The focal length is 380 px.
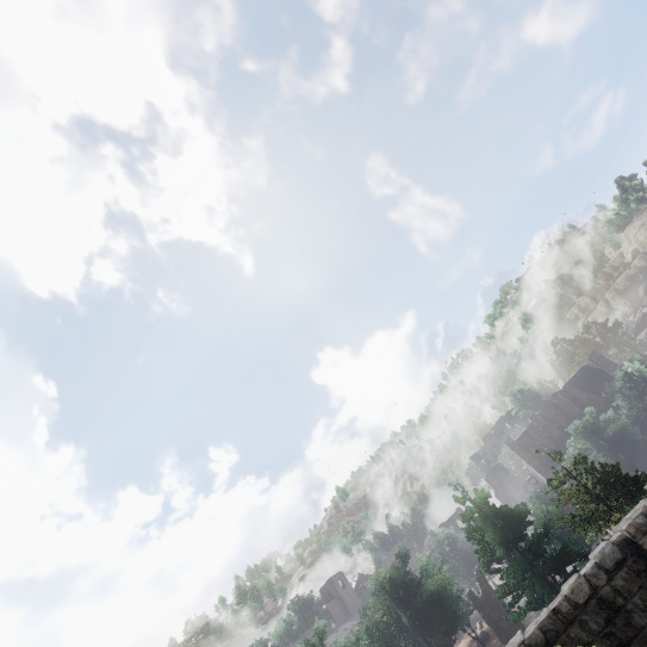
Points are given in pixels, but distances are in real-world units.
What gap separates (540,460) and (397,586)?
1114 inches

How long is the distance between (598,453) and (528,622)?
20.1m

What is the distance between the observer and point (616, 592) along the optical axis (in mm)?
9839

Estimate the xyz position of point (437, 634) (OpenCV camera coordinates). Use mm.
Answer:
(10275, 27838, 35794)

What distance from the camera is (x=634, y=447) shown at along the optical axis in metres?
43.0

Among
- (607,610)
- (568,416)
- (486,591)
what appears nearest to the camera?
(607,610)

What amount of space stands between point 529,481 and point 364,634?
50.7 meters

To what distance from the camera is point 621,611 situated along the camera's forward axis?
9676 millimetres

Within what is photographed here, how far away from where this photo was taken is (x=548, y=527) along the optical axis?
2311 cm

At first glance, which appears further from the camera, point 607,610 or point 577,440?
point 577,440

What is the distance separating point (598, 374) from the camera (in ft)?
205

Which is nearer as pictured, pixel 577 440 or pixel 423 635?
pixel 423 635

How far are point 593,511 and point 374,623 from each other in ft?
97.0

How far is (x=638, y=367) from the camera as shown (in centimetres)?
4430

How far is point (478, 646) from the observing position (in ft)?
167

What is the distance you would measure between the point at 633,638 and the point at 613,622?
42 cm

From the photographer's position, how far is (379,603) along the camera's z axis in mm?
37997

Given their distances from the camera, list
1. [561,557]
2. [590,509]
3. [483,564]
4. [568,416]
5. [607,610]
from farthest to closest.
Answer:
[568,416] → [483,564] → [561,557] → [590,509] → [607,610]

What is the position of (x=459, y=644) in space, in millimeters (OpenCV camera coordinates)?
(20134, 47343, 59145)

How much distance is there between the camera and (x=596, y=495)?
16441 mm

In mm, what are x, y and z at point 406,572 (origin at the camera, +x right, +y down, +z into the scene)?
(8173, 24305, 38733)

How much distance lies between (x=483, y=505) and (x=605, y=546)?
1664 cm

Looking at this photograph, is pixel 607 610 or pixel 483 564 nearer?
pixel 607 610
